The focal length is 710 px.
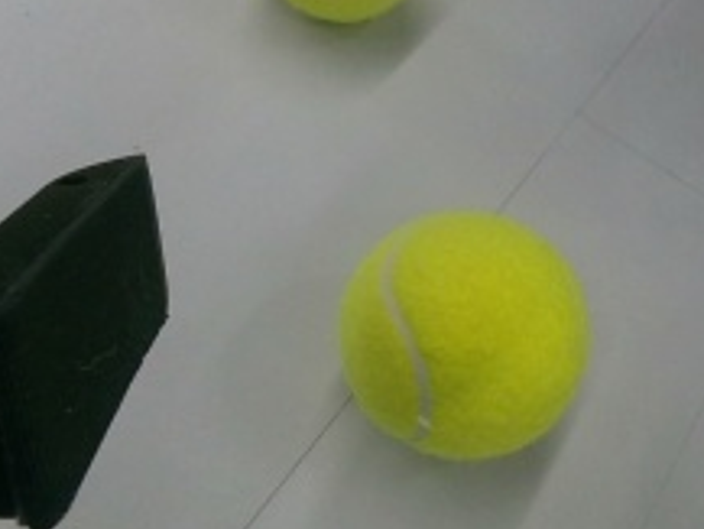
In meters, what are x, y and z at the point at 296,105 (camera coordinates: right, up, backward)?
(-0.020, 0.060, -0.267)

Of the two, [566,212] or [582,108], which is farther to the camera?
[582,108]

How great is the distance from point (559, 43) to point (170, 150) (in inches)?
6.61

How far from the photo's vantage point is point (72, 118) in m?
0.26

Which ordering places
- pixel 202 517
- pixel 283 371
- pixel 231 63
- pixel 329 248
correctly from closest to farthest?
pixel 202 517 < pixel 283 371 < pixel 329 248 < pixel 231 63

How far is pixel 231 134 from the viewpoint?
257mm

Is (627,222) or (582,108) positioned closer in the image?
(627,222)

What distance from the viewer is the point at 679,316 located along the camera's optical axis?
0.779 feet

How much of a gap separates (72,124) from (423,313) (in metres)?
0.16

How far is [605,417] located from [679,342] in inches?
1.63

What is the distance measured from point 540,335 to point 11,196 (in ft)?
0.58

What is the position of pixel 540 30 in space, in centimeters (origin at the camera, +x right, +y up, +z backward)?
(8.2, 10.1, -29.8)

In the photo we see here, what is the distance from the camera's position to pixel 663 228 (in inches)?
10.02

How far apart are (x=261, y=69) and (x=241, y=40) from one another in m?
0.02

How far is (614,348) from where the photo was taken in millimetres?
230

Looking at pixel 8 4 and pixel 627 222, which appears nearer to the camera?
pixel 627 222

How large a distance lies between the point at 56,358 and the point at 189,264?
15.6 centimetres

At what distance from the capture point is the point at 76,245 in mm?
81

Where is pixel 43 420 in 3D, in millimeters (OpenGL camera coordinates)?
(-31, -16, -75)

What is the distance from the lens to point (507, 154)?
26.4cm

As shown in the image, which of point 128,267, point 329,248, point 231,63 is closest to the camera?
point 128,267

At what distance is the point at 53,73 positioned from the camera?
264mm

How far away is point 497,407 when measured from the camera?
6.45 inches
